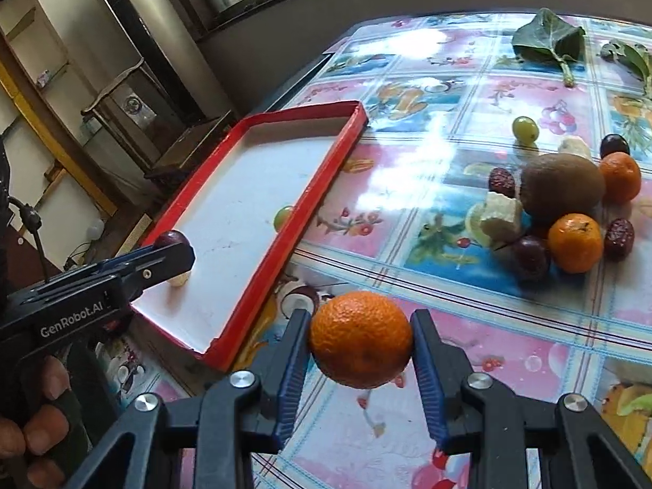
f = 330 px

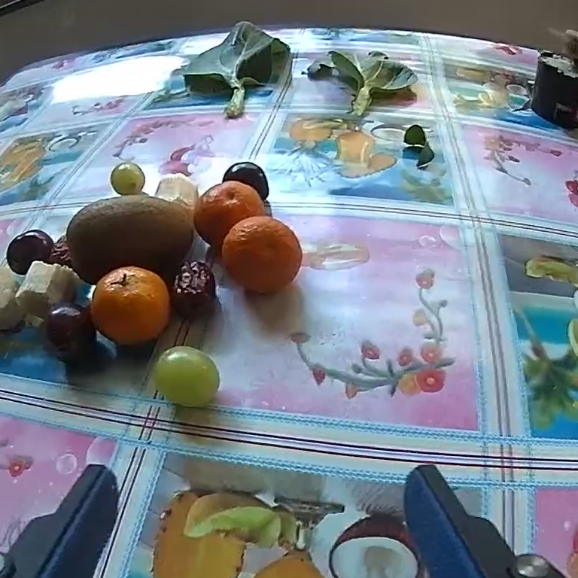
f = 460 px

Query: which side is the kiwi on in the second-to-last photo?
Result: right
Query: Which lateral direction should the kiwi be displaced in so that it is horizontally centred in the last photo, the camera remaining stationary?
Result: right
